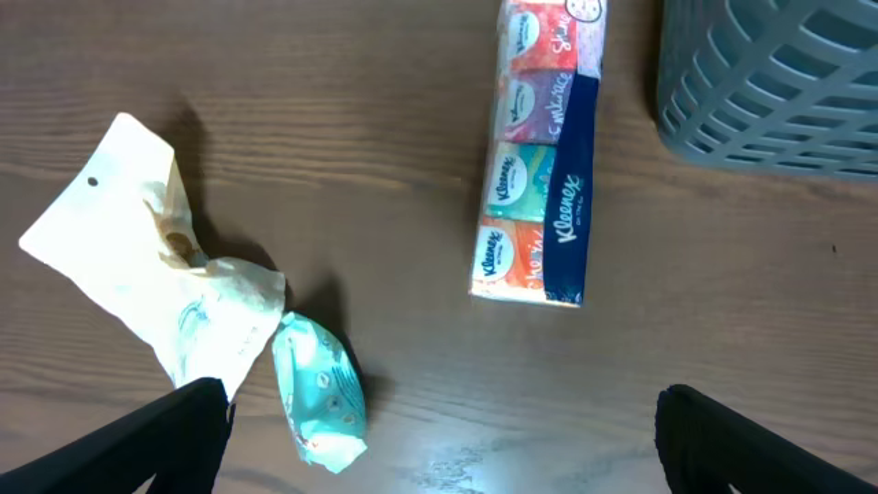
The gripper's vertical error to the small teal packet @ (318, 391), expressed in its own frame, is 6 inches down.
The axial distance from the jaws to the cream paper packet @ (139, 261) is 9 inches.
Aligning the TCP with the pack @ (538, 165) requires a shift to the right.
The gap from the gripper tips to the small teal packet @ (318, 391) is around 10 inches.
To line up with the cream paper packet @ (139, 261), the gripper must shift left.
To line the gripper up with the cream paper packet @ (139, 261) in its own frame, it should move 9 inches to the left and 4 inches down.
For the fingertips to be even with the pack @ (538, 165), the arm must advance 9 inches.
